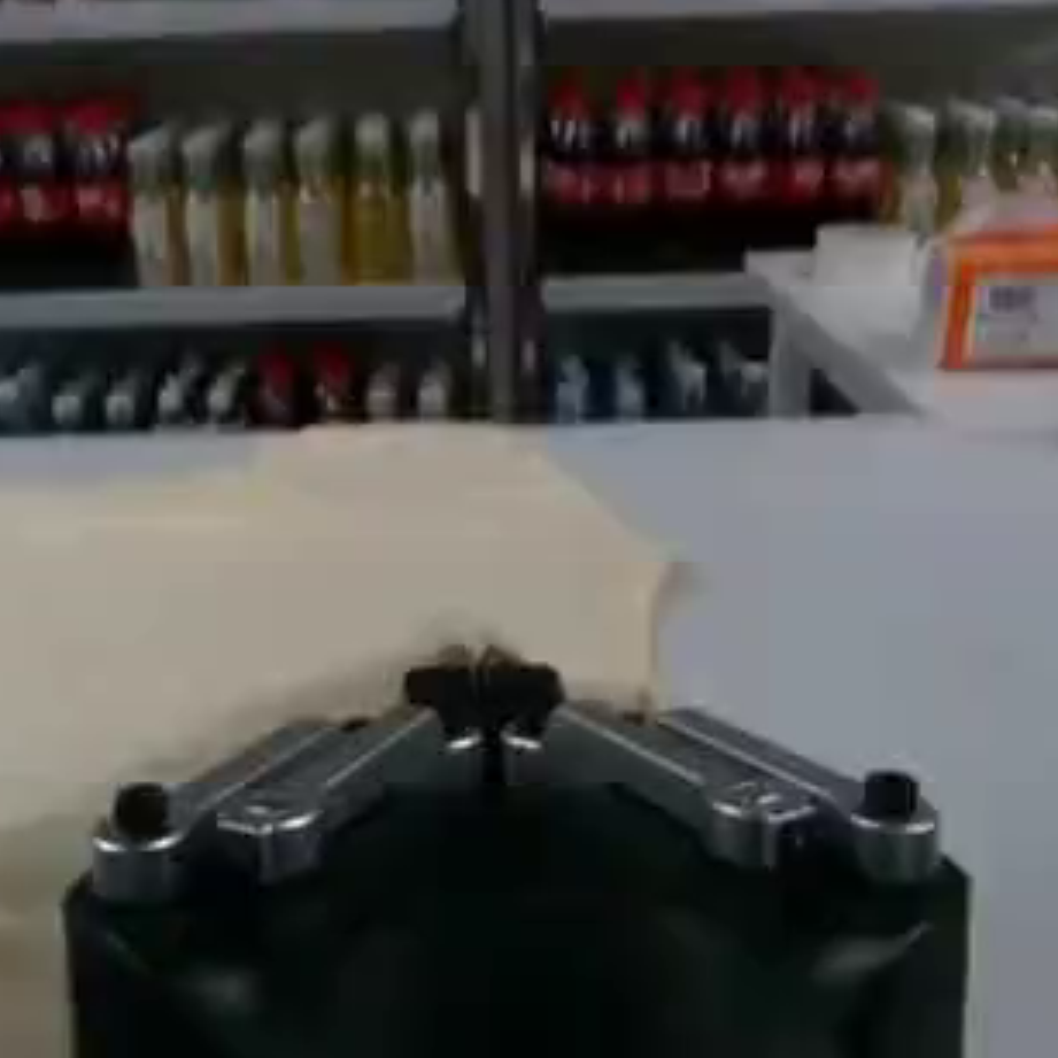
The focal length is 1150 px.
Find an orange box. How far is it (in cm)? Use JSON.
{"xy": [1045, 284], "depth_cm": 82.0}
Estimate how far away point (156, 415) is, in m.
1.600
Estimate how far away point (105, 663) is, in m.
0.475
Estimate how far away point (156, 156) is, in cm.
147.4
